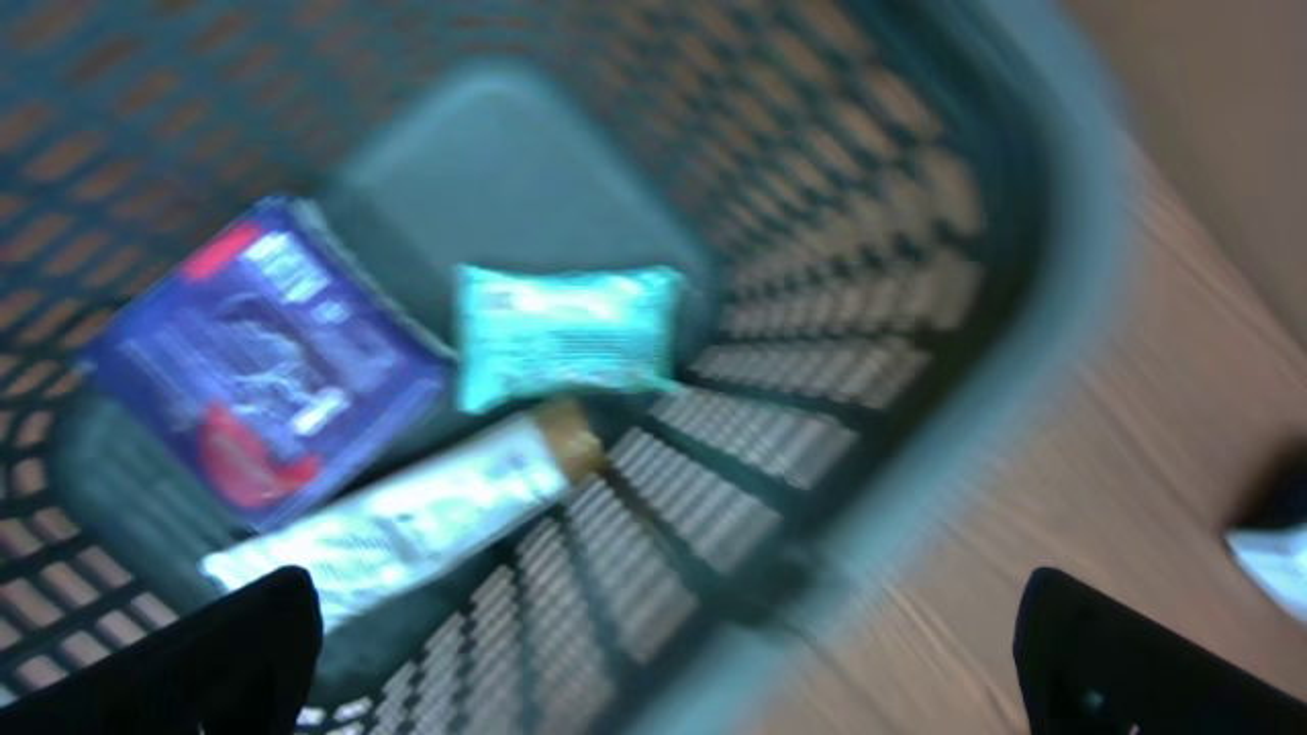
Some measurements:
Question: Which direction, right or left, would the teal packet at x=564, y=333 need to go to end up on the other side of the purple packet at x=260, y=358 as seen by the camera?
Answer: left

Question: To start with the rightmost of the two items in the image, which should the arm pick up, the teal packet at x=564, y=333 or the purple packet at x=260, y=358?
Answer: the teal packet

